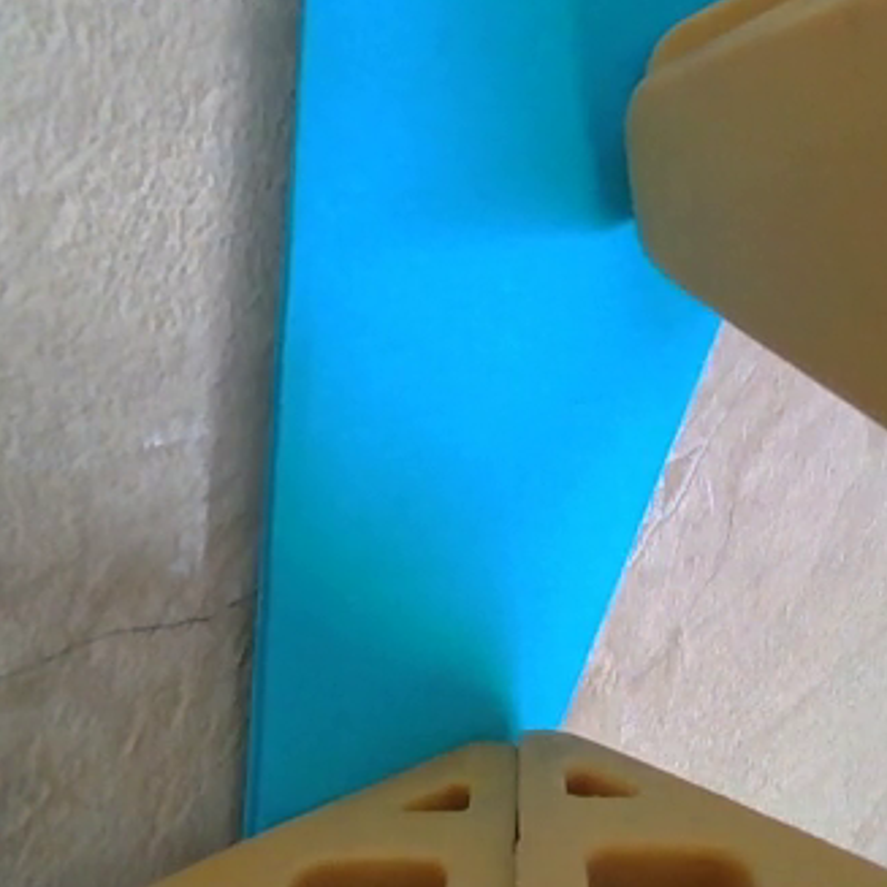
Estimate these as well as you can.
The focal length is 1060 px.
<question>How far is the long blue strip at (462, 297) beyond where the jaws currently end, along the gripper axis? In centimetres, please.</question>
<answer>0.7 centimetres</answer>
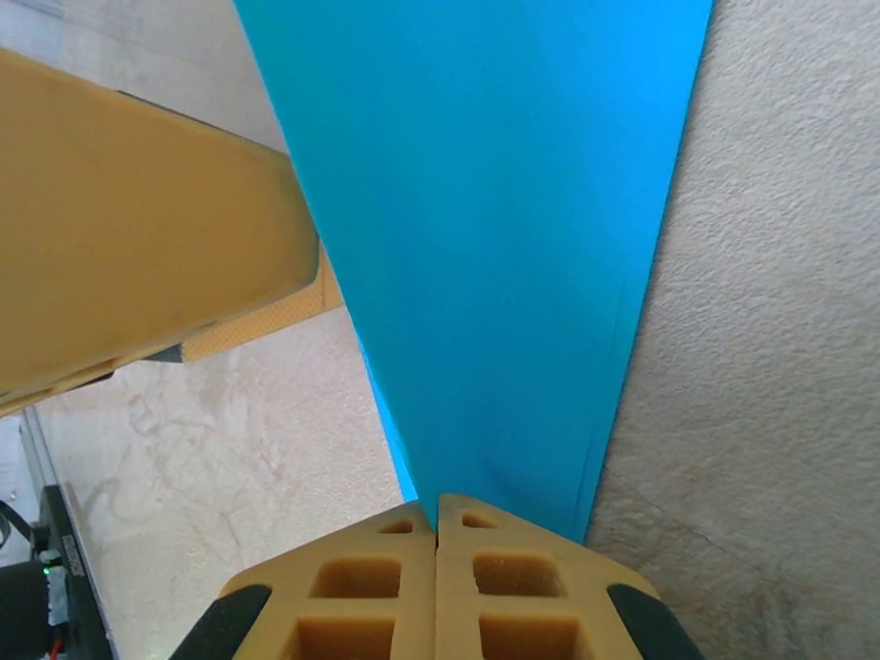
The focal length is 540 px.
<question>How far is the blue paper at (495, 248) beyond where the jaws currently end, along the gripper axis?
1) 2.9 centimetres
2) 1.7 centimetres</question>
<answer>1)</answer>
